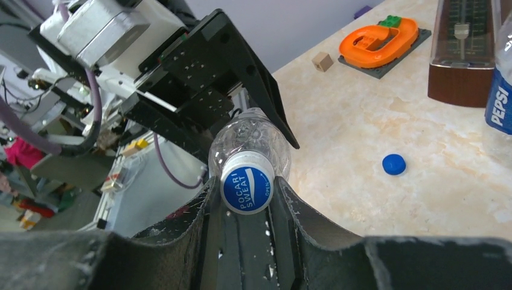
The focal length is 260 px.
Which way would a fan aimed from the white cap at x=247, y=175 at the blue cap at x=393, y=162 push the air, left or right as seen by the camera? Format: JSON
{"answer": "right"}
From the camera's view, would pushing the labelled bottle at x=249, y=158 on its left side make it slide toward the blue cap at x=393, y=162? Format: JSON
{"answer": "yes"}
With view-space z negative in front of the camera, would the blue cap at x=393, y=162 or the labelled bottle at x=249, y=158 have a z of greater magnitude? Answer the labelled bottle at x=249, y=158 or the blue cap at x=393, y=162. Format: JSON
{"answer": "the blue cap"}
